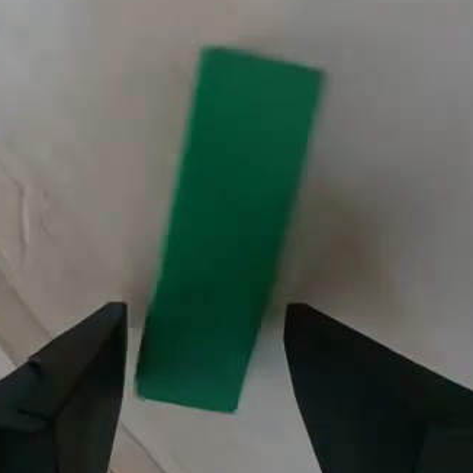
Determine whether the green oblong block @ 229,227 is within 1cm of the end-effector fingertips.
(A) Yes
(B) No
(B) No
